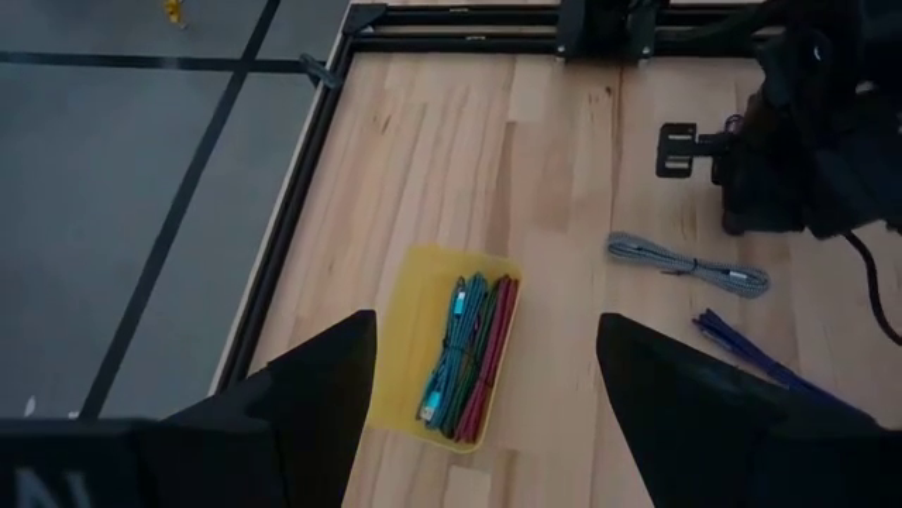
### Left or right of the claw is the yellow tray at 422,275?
left

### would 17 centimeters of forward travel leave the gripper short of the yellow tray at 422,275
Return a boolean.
true

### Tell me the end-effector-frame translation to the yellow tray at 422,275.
left: 4.9 centimeters, then down: 14.8 centimeters, then forward: 40.2 centimeters

